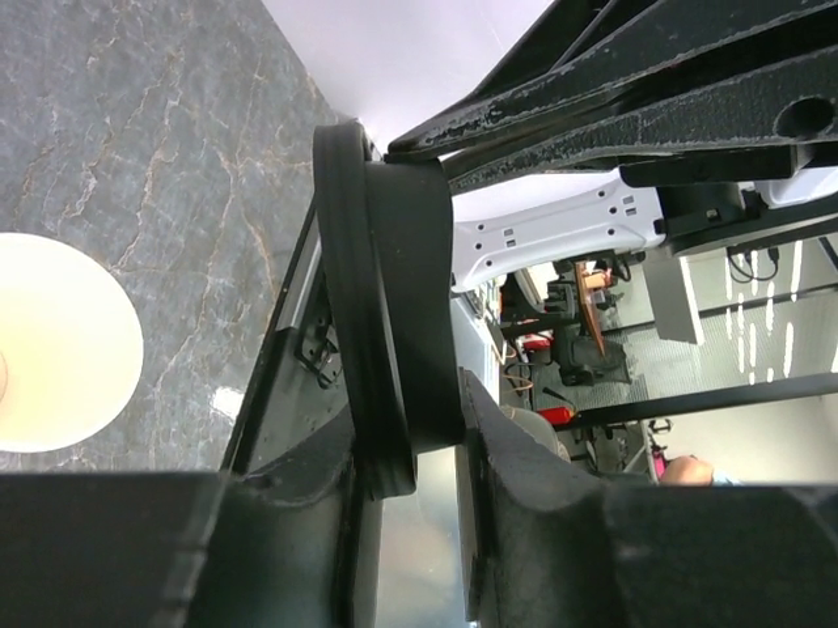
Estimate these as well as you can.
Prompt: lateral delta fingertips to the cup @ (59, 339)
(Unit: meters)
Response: 0.173 m to the left

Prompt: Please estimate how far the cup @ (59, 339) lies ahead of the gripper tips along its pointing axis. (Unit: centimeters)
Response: Roughly 6.5 cm

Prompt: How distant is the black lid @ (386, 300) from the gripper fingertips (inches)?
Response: Roughly 2.4 in

